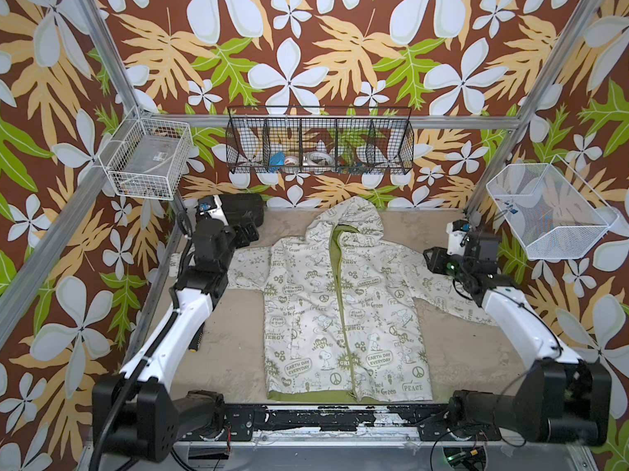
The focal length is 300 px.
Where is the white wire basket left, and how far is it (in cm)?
(149, 159), 87.3 cm
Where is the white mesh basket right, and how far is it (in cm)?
(554, 214), 83.0 cm
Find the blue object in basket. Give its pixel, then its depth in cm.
(279, 159), 94.4 cm
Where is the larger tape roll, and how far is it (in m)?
(326, 159), 0.993 m
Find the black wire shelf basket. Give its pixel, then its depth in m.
(276, 139), 0.977 m
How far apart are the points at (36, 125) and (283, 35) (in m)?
0.596
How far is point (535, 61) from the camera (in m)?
0.839
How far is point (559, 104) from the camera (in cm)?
82.4
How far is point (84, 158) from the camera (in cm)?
73.9
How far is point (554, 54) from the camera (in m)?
0.808
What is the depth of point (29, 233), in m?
0.583
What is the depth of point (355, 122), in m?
0.942
